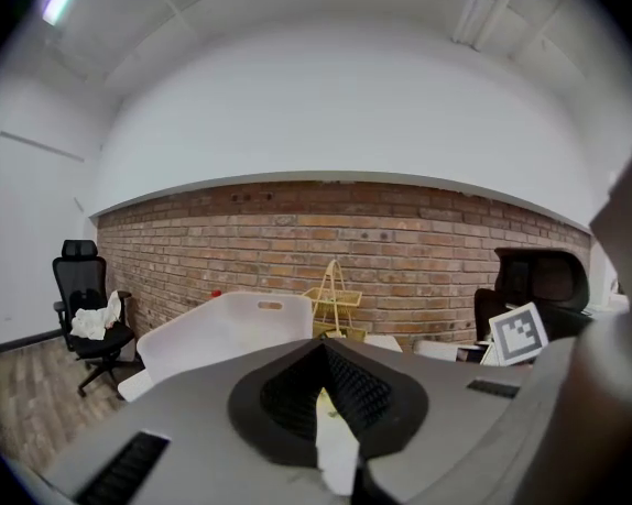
Give me the range from the camera to the surface at <231, 132>.
a: 0.616 meters
b: 1.444 meters
c: 0.402 meters
d: 0.943 meters
a

If I drew a straight line from the surface at <244, 335> to the surface at <164, 308>, how long would it be?
a: 0.582 meters
b: 0.890 meters
c: 0.381 meters
b

Find the distance between the surface at <164, 308> and the camera.
a: 1.571 meters
b: 2.914 meters
c: 0.846 meters
c

Could you estimate how far the surface at <244, 335> is from the camera?
a: 0.458 meters
b: 0.847 meters
a

So how far away from us is the surface at <188, 180> in this picture?
a: 0.230 meters
b: 0.650 meters
c: 0.387 meters
d: 1.092 meters
b

Of the surface at <237, 287> and the surface at <292, 359>, which has the smaller depth?
a: the surface at <292, 359>
b: the surface at <237, 287>
a

Determine whether the surface at <451, 222> is located at a distance greater than 0.98 meters from the camera.
a: Yes
b: No
b

